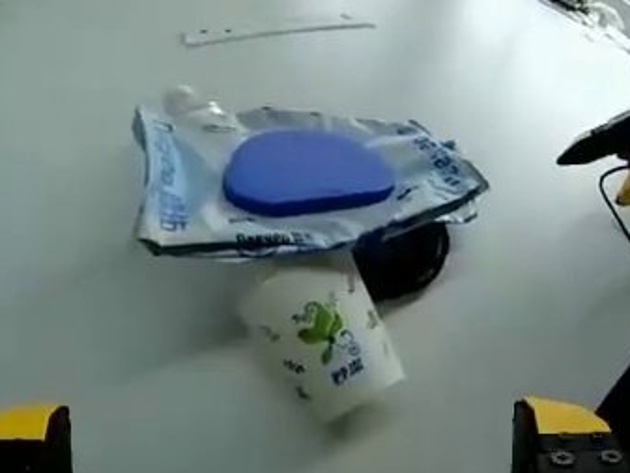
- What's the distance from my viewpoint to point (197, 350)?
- ~23.0 cm
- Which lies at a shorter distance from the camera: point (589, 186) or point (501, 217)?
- point (501, 217)
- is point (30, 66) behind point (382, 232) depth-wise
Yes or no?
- yes
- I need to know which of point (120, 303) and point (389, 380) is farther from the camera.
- point (120, 303)
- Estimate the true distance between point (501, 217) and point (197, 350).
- ~28.2 cm
